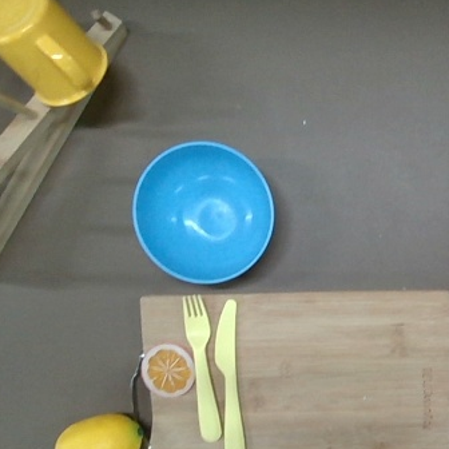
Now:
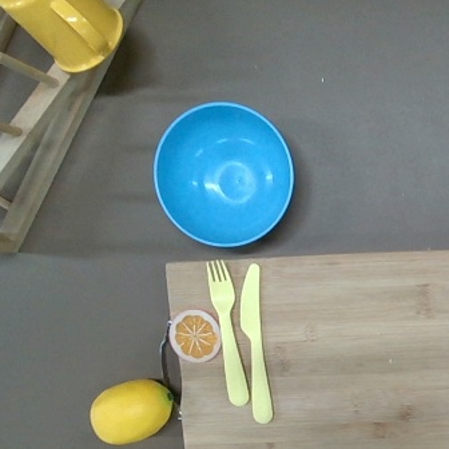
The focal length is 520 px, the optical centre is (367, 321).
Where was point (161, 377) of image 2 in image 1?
[131, 412]
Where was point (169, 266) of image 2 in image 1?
[143, 300]
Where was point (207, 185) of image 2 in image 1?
[186, 221]
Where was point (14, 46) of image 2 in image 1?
out of view
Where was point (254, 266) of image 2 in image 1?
[231, 302]
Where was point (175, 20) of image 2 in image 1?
[159, 58]
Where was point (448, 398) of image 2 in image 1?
[420, 436]
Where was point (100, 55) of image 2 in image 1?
[83, 91]
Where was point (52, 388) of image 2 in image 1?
[15, 421]
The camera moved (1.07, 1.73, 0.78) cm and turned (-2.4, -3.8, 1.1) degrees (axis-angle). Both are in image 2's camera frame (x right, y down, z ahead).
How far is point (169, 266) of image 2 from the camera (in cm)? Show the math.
Match in image 1: (143, 300)
Lens distortion: small
Corrected for the turn = (143, 300) rotated by (2.4, 3.8, -1.1) degrees = (182, 283)
Parallax in y = 283 - 266 = 17 px
Pixels from centre = 283 - 321 = -38 px
Depth = (focal length × move down - pixels from centre × move ahead) / parallax = (520 × 1.73 - (-38) × 0.78) / 17 = (899.6 - (-29.64)) / 17 = 929.24 / 17 = 54.7 cm
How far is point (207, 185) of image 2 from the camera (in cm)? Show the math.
Match in image 1: (186, 221)
Lens distortion: small
Corrected for the turn = (186, 221) rotated by (2.4, 3.8, -1.1) degrees = (220, 204)
Parallax in y = 204 - 185 = 19 px
Pixels from centre = 204 - 321 = -117 px
Depth = (focal length × move down - pixels from centre × move ahead) / parallax = (520 × 1.73 - (-117) × 0.78) / 19 = (899.6 - (-91.26)) / 19 = 990.86 / 19 = 52.2 cm
